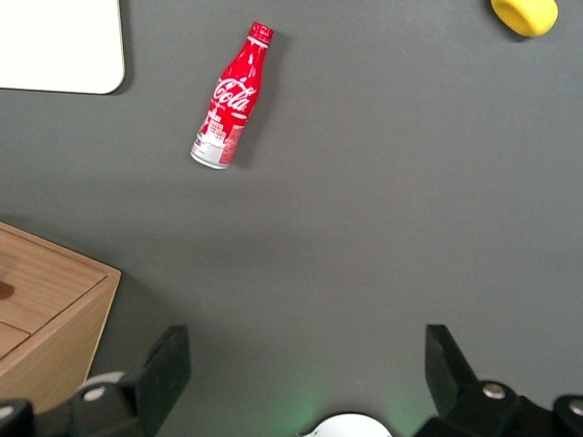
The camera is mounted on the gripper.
Confirm or deny: the bottle is wider than 10 cm.
=> nope
Check the length of the bottle. Answer in centimetres.
=> approximately 18.5 cm
Quick one: depth of the bottle? Answer in centimetres.
=> approximately 48.2 cm
